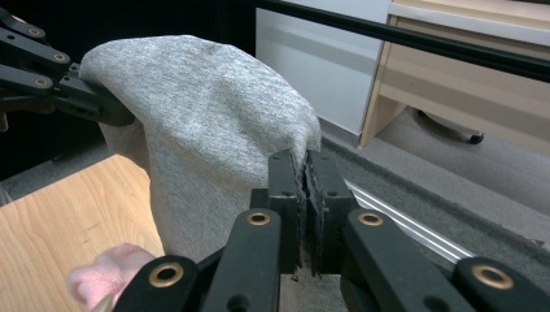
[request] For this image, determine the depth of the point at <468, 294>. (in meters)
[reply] 0.051 m.
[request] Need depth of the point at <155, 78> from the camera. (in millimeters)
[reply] It's about 142 mm away.
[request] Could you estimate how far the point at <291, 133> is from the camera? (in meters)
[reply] Around 0.114 m.
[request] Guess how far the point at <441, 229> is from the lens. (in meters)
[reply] Depth: 1.124 m.
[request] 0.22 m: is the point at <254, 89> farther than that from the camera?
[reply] no
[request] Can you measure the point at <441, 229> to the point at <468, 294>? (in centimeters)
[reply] They're about 127.6 cm apart.
